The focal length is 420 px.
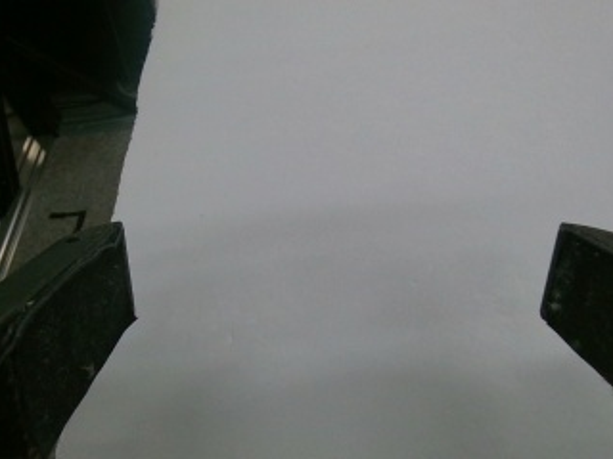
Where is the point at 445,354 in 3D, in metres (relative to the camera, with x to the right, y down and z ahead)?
(0.044, 0.040, 0.134)

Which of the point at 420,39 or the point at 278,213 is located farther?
the point at 420,39

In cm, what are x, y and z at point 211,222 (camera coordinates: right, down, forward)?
(-3.9, -0.3, 17.2)

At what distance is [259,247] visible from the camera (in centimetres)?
16.3

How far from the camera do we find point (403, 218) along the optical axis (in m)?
0.166

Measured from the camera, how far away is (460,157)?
18.3cm

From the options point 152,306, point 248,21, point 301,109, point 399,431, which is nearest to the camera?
point 399,431

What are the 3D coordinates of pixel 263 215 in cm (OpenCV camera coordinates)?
(-1.8, -0.6, 17.3)

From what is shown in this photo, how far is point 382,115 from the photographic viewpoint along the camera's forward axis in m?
0.203

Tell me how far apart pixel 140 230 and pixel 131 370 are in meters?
0.059

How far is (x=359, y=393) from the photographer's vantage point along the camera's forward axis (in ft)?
0.423

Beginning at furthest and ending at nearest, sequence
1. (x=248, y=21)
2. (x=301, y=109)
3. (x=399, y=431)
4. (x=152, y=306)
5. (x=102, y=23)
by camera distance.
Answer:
(x=102, y=23) → (x=248, y=21) → (x=301, y=109) → (x=152, y=306) → (x=399, y=431)

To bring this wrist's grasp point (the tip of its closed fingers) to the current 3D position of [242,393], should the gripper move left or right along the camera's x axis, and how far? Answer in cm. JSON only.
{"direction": "left", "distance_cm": 2.7}

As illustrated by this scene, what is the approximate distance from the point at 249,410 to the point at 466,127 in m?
0.152

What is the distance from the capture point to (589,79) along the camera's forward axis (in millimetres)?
206

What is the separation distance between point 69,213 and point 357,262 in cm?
111.7

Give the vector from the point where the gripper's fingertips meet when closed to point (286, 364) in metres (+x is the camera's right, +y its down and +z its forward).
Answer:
(-0.013, 0.042, 0.024)

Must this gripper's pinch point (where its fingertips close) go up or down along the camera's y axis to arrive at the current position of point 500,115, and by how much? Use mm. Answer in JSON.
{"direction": "up", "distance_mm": 55}

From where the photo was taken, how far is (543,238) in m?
0.156

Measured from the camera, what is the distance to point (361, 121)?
20.1 cm

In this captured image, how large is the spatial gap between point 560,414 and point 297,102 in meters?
0.169

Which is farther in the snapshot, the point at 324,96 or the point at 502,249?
the point at 324,96

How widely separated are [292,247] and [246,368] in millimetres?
49

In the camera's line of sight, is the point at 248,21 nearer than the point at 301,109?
No

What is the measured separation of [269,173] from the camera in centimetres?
18.6

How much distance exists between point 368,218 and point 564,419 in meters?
0.090

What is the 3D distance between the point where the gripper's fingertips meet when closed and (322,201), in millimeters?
64
